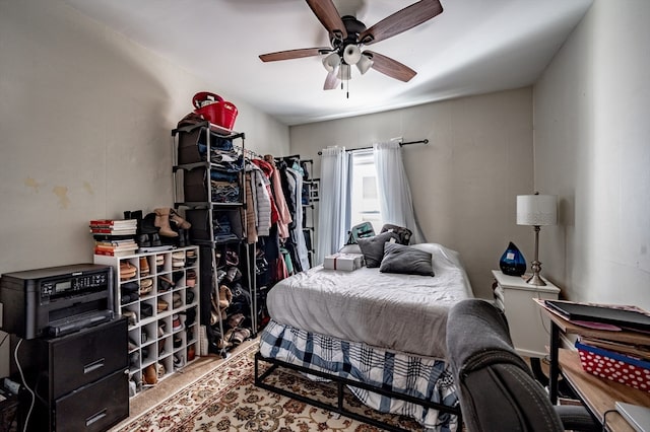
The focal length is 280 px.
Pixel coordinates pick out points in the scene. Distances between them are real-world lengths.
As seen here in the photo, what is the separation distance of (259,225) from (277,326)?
43.5 inches

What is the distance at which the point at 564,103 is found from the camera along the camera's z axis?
2.34 meters

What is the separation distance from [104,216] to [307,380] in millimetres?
1971

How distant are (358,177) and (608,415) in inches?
137

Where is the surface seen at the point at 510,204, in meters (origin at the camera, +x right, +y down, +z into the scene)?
(2.15, -0.14, 3.20)

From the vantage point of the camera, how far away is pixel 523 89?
10.3 feet

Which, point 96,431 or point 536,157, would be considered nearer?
point 96,431

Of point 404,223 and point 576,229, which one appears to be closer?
point 576,229

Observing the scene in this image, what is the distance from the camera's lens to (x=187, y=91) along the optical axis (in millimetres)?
2736

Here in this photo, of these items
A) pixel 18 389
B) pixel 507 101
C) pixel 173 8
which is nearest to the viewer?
pixel 18 389

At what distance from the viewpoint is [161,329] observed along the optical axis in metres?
2.19

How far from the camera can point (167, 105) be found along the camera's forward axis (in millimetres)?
2557

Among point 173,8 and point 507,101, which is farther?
point 507,101

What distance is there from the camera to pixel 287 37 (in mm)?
2207

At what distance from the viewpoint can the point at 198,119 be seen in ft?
8.12

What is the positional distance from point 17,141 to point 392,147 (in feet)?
11.2

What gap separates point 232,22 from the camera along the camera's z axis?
2025 mm

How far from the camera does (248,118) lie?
140 inches

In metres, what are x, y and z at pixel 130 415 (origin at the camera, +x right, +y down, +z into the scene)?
(-1.24, 1.27, 1.76)

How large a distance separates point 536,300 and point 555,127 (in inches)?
81.7

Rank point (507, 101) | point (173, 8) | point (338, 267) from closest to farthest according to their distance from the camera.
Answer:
point (173, 8)
point (338, 267)
point (507, 101)

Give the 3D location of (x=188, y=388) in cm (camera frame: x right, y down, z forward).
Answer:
(-100, 127, 202)

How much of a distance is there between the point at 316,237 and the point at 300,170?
1.04 metres
